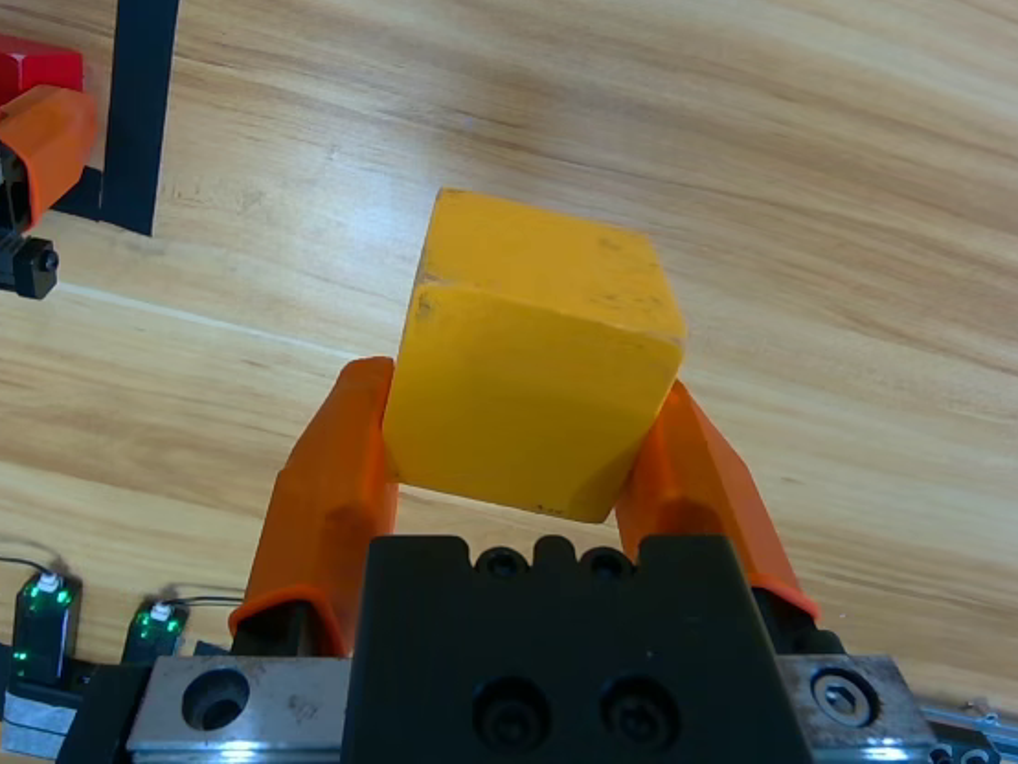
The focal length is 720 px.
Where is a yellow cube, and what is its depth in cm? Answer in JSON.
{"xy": [542, 346], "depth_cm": 11.0}
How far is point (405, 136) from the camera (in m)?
0.258
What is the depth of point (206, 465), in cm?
31.3
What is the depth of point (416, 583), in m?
0.076
